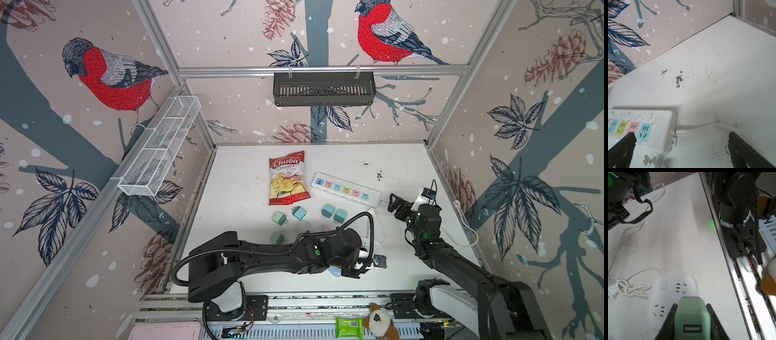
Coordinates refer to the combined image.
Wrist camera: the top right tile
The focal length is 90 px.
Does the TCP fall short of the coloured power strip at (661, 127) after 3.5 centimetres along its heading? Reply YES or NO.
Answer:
YES.
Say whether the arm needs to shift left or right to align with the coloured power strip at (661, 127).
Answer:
left
